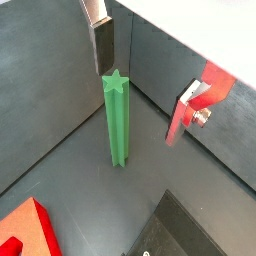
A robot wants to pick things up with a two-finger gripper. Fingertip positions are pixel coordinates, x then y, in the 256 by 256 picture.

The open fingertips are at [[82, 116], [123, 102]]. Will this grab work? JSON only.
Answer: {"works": false, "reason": "finger_hits_object"}

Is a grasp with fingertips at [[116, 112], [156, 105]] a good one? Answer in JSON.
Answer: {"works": false, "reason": "finger_hits_object"}

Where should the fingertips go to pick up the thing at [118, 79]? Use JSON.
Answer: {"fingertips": [[97, 105], [136, 101]]}

